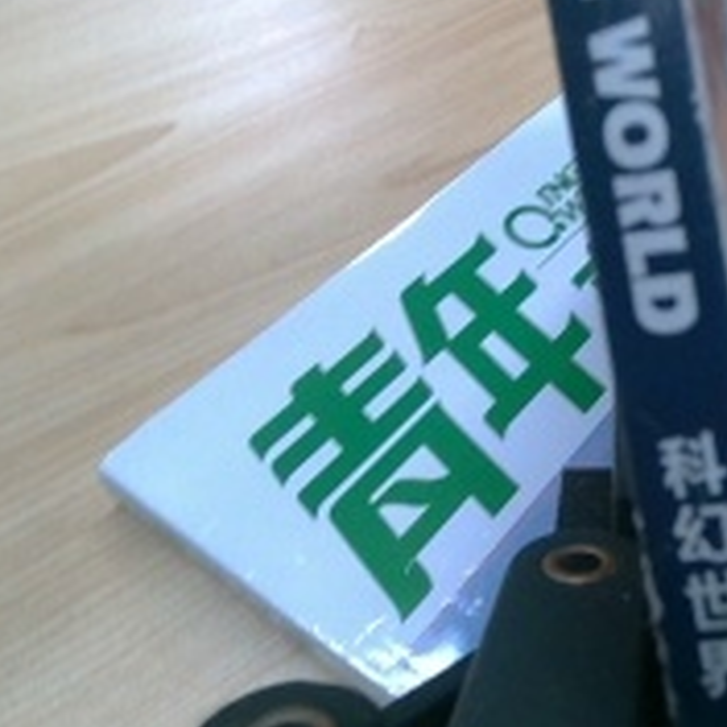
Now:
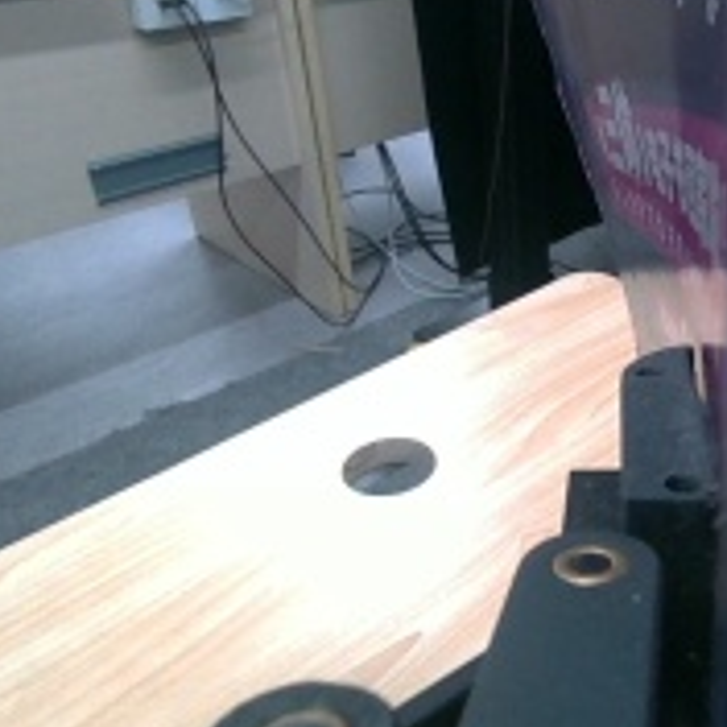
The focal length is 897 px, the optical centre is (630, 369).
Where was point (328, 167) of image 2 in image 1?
out of view
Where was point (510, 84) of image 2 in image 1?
out of view
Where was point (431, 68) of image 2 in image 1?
out of view
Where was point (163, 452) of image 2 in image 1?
out of view
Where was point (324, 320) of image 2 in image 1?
out of view
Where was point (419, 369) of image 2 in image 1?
out of view
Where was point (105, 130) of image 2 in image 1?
out of view
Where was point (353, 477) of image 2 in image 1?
out of view
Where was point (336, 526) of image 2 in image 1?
out of view
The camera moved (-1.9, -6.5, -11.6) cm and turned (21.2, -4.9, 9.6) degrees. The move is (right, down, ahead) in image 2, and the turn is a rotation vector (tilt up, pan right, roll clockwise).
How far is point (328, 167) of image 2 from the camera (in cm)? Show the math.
Same point in image 1: out of view, so can't triangulate
Estimated depth ≈ 161.6 cm
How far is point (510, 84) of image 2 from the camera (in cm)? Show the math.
Same point in image 1: out of view, so can't triangulate
Estimated depth ≈ 144.9 cm
